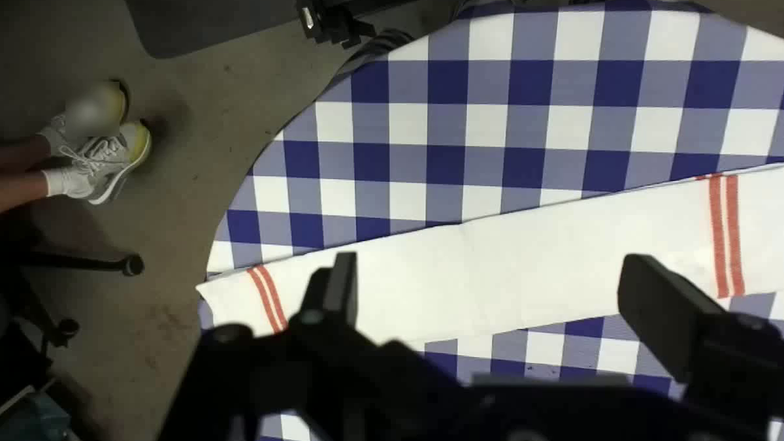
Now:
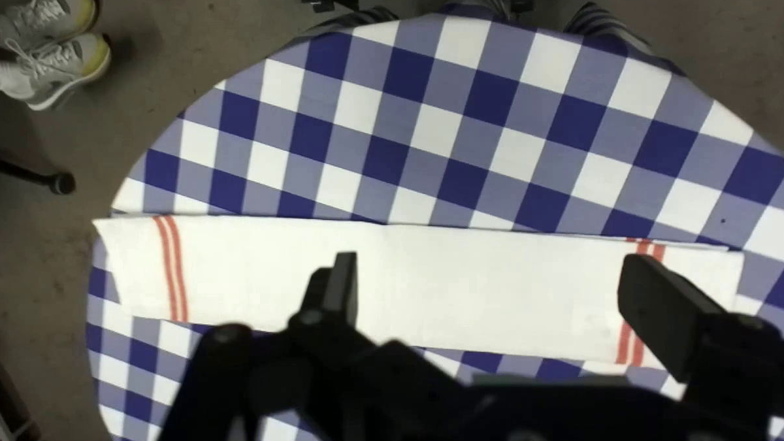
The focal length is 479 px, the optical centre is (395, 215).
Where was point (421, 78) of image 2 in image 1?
[461, 81]
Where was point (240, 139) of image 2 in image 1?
[308, 180]
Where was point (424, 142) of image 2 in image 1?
[477, 138]
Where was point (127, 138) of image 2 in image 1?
[179, 209]
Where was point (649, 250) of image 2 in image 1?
[722, 183]
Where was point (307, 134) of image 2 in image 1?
[367, 160]
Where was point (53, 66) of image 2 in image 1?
[104, 160]
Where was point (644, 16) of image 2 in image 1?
out of view
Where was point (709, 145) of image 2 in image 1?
[755, 69]
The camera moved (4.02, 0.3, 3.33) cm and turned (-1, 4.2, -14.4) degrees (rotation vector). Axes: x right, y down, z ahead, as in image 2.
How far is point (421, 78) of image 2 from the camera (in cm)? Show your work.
Same point in image 1: (461, 81)
Lens distortion: small
Corrected for the turn = (461, 81) rotated by (1, -4.2, 14.4) degrees = (458, 90)
Parallax in x = 458 - 421 = 37 px
Pixels from centre = 458 - 395 = 63 px
Depth = (focal length * move right - pixels from centre * move ahead) / parallax = (479 * 4.02 - 63 * 3.33) / 37 = (1925.58 - 209.79) / 37 = 1715.79 / 37 = 46.4 cm
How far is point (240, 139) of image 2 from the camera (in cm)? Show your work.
Same point in image 1: (308, 180)
Lens distortion: small
Corrected for the turn = (308, 180) rotated by (1, -4.2, 14.4) degrees = (284, 146)
Parallax in x = 284 - 240 = 44 px
Pixels from centre = 284 - 395 = -111 px
Depth = (focal length * move right - pixels from centre * move ahead) / parallax = (479 * 4.02 - (-111) * 3.33) / 44 = (1925.58 - (-369.63)) / 44 = 2295.21 / 44 = 52.2 cm
